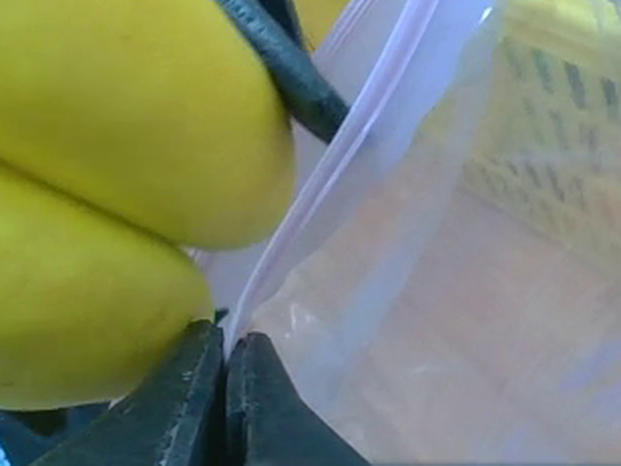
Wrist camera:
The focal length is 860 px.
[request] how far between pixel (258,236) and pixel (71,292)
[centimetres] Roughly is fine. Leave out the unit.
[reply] 4
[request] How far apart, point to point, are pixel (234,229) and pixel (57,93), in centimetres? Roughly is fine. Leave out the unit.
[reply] 4
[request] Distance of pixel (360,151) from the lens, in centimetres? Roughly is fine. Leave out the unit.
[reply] 14
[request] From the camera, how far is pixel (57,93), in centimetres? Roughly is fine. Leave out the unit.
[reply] 10
